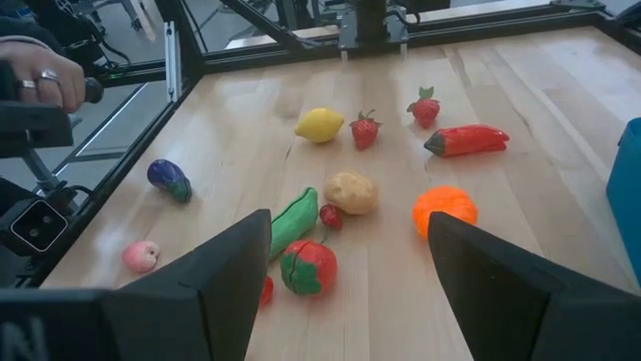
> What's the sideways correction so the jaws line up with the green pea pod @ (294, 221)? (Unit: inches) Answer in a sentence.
The off-center distance of the green pea pod @ (294, 221) from the gripper centerline is 1.3 in left.
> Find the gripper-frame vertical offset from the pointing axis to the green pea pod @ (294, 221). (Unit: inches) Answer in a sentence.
The up/down move of the end effector in its own frame that lines it up with the green pea pod @ (294, 221) is 3.4 in down.
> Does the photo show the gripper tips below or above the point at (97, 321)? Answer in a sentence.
In the photo, the gripper tips are above the point at (97, 321).
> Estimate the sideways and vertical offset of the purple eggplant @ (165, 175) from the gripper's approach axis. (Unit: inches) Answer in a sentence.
Aligning the claw with the purple eggplant @ (165, 175) in gripper coordinates takes 7.6 in left and 3.0 in down.
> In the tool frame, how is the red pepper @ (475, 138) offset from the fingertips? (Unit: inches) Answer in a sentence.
In the end effector's own frame, reaching the red pepper @ (475, 138) takes a move of 6.2 in right, 1.0 in down and 9.6 in forward.
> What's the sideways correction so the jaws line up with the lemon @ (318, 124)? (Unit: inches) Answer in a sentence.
The off-center distance of the lemon @ (318, 124) from the gripper centerline is 0.5 in left.
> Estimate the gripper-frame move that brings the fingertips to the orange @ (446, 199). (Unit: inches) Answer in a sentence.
In the end effector's own frame, reaching the orange @ (446, 199) takes a move of 3.8 in right, 2.2 in down and 6.0 in forward.
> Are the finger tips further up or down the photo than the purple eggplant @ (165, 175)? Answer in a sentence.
The finger tips are further down in the photo.
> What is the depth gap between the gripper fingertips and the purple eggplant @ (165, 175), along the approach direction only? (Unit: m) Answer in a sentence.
Projected onto the approach axis, the distance from the fingertips to the purple eggplant @ (165, 175) comes to 0.261 m.
